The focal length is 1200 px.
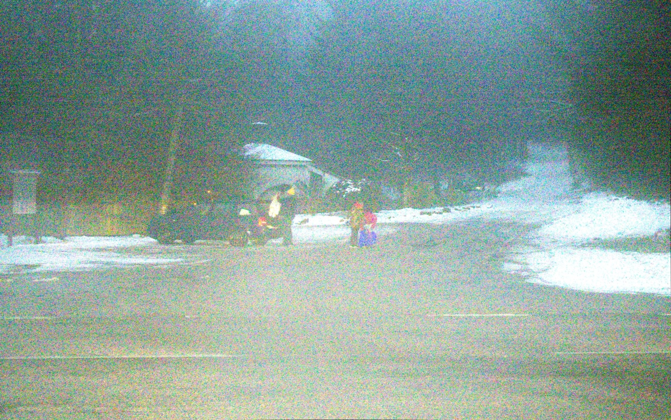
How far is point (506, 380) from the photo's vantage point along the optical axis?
9.53 metres

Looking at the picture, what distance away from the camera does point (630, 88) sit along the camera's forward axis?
3507 cm

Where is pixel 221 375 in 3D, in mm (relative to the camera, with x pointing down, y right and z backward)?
(1408, -936, -10006)

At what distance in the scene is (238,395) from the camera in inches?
358

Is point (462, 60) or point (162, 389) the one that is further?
point (462, 60)

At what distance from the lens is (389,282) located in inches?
854

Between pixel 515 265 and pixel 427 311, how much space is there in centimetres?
1273

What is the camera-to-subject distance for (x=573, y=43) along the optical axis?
3849cm

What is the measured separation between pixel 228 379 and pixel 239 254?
21.4 metres

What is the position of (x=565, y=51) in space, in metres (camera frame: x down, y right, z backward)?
(-4.92, 7.46, -38.41)

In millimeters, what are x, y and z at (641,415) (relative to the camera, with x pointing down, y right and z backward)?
(1433, 2119, -8242)

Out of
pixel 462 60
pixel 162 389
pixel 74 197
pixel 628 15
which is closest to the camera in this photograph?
pixel 162 389

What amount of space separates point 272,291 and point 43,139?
1834 cm

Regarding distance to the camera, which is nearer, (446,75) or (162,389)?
(162,389)

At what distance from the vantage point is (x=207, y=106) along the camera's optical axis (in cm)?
4138

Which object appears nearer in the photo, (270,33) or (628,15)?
(628,15)

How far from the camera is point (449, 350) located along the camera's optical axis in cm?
1171

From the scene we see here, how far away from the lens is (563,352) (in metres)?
11.6

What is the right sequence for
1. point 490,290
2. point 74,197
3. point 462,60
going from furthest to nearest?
point 462,60 > point 74,197 > point 490,290

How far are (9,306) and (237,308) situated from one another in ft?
9.90

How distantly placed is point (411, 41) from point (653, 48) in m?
30.3

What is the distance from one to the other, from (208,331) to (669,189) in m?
25.8

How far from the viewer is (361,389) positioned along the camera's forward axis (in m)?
9.17
